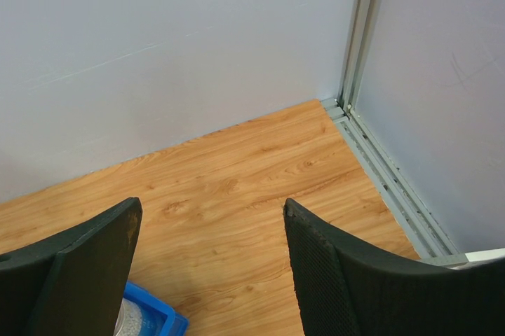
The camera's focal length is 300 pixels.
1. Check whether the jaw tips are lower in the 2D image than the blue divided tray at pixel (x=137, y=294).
No.
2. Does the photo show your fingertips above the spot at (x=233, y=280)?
Yes.
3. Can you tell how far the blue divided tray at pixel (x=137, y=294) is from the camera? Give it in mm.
422 mm.
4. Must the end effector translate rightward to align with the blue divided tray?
No.
